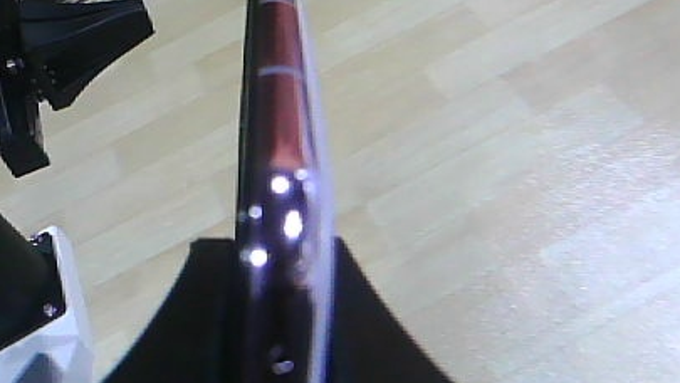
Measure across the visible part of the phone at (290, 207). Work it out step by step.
Actual size ~ 1.1 cm
Endpoints: (237, 204), (331, 210)
Size in pixels = sqrt((331 - 237)**2 + (210 - 204)**2) = 94 px
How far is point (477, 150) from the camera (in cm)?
151.4
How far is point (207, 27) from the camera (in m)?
2.061
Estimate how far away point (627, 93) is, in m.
1.480
